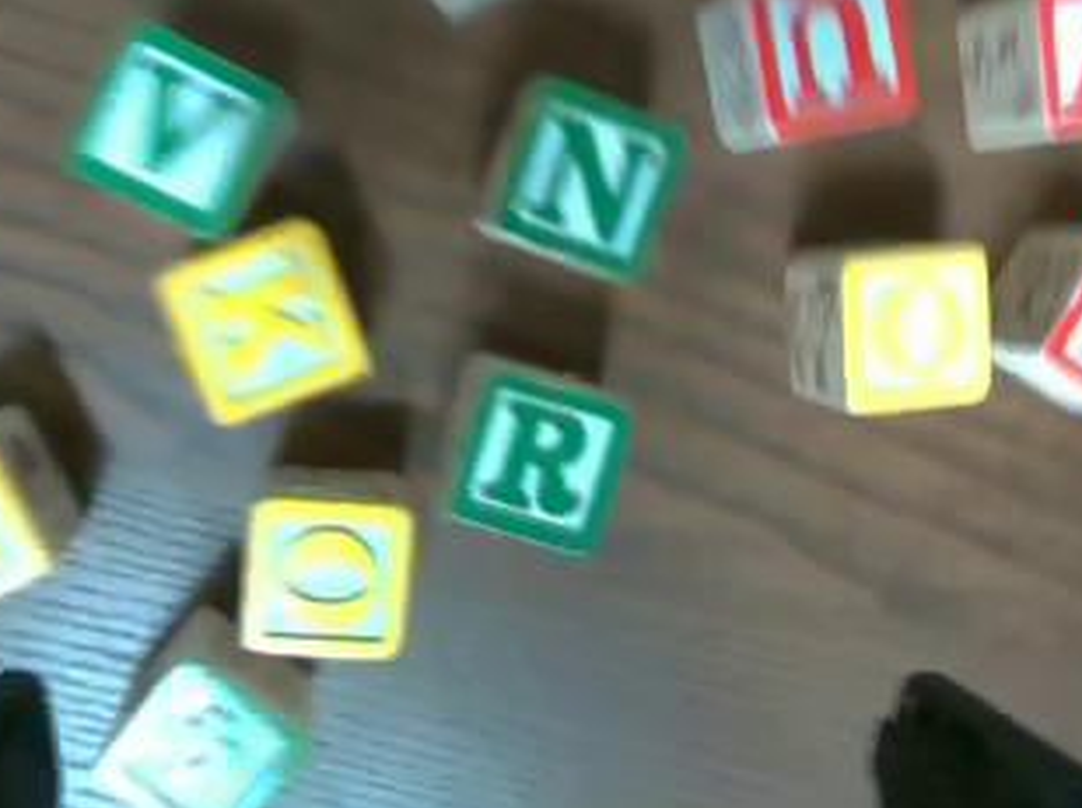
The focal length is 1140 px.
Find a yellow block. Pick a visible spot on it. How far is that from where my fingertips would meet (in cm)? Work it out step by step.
Where the fingertips would meet: at (449, 739), depth ≈ 9.5 cm
Yellow block: at (330, 547), depth ≈ 21.3 cm
Forward = object depth - fingertip depth = 21.3 - 9.5 = 11.8 cm
Right of the fingertips ≈ -2.3 cm
Down from the fingertips ≈ 0.6 cm
Total distance = √(forward² + right² + down²) = √(11.8² + (-2.3)² + 0.6²) = 12.0 cm
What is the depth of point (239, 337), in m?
0.208
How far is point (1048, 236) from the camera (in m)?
0.243
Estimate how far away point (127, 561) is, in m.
0.240
